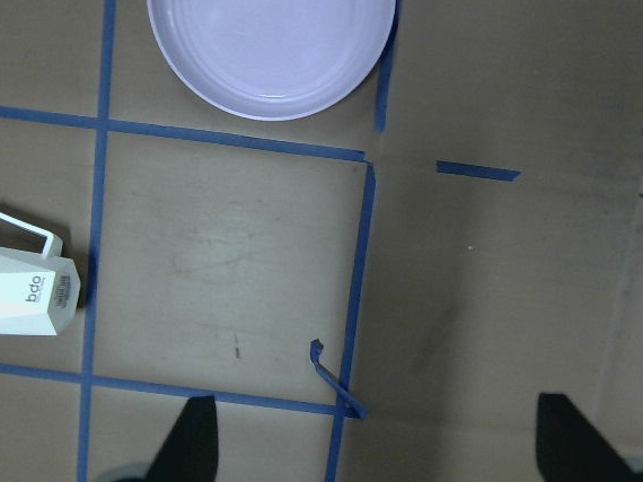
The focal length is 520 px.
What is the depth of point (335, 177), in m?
0.464
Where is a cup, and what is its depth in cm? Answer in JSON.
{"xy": [20, 291], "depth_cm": 41.5}
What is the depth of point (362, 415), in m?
0.493
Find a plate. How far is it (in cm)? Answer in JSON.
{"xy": [271, 25], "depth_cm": 44.1}
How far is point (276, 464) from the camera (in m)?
0.504
